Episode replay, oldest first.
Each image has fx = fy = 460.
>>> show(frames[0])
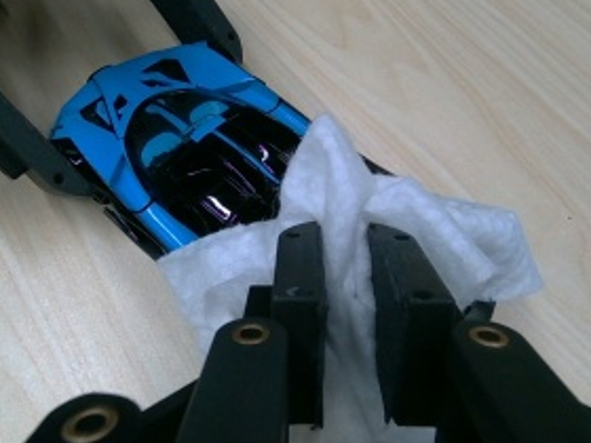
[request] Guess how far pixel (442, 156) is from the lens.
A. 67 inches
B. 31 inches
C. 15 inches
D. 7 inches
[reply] D
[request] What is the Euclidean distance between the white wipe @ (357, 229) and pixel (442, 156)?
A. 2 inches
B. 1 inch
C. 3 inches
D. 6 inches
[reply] C
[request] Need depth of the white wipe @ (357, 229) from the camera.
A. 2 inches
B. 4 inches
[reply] B
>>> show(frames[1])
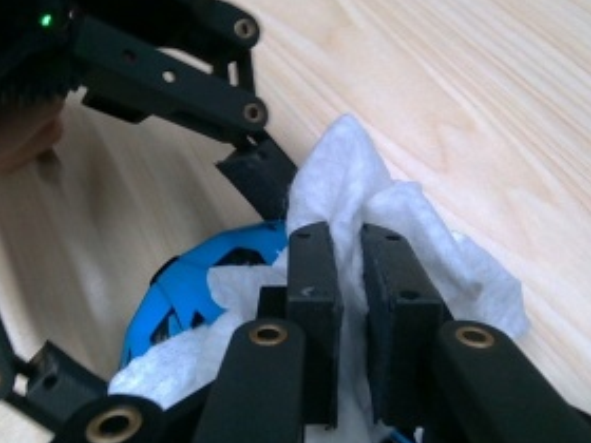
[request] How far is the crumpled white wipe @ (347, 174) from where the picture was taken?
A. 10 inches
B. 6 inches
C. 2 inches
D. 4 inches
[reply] D
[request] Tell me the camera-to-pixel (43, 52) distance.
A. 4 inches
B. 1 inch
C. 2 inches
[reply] A
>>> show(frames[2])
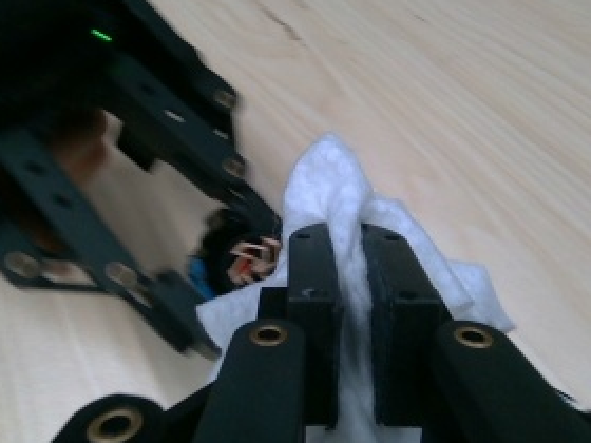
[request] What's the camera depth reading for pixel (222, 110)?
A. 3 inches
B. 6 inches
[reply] B
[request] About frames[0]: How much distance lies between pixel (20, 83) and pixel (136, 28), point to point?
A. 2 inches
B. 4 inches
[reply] A
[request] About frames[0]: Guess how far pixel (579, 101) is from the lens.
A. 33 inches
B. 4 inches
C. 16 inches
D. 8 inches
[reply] D
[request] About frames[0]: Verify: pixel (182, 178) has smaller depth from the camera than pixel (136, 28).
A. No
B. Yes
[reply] B
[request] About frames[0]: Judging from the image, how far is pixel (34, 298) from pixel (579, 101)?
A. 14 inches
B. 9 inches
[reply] B
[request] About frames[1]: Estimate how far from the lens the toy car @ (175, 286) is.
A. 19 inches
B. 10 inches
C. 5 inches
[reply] C
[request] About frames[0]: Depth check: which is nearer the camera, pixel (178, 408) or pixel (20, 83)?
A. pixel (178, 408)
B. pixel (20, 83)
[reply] A
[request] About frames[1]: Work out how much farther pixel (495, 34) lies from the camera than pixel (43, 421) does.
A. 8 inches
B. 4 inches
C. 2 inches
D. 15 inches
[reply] B
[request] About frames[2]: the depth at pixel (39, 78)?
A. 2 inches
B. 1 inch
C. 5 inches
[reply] C
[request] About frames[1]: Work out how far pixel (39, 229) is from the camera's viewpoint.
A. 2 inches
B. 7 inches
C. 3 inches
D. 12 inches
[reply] B
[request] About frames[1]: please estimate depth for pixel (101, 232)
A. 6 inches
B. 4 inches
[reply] A
